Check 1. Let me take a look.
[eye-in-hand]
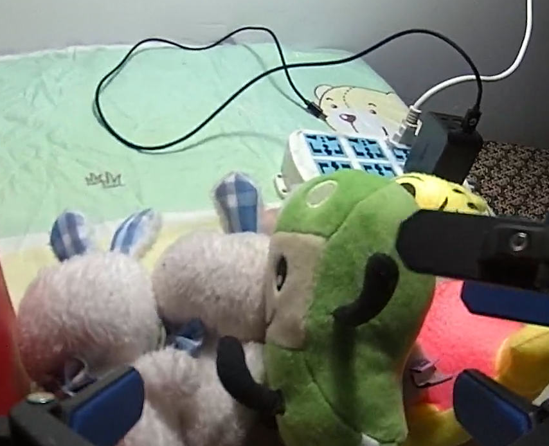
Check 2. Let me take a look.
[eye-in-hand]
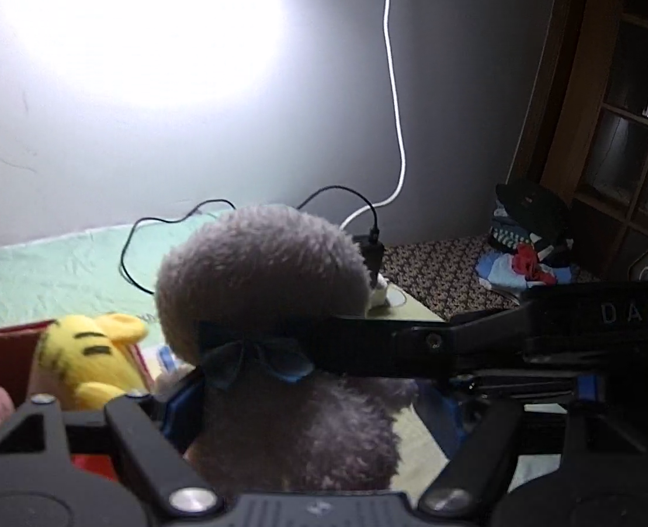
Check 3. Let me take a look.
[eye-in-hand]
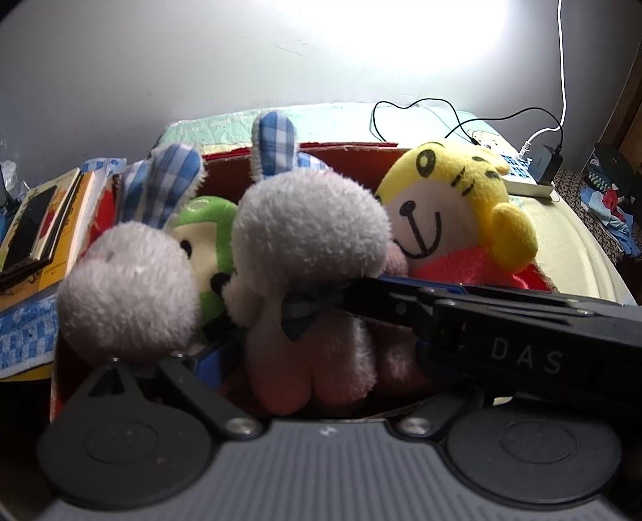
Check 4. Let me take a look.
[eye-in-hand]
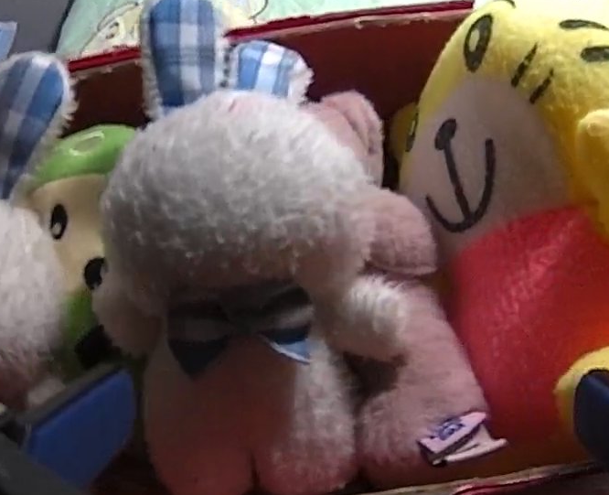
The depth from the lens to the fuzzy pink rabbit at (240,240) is 169 mm.
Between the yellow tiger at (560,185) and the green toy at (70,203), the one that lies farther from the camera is the green toy.
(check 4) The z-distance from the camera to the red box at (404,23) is 262 mm.
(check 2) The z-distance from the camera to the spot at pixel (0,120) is 472 mm.
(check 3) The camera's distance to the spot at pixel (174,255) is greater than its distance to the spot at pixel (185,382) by 48 mm.
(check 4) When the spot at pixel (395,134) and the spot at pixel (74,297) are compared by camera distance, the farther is the spot at pixel (395,134).
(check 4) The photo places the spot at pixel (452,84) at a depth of 224 mm.
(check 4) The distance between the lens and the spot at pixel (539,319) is 187 mm.
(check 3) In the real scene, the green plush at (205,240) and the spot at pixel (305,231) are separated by 81 mm, point to point.
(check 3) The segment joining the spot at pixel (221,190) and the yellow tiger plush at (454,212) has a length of 168 mm.
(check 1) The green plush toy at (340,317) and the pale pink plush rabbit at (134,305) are 100 mm apart.
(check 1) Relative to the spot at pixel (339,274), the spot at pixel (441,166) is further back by 187 mm.
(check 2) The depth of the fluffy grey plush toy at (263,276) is 132 mm.
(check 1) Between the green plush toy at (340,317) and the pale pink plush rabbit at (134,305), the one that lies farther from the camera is the pale pink plush rabbit.
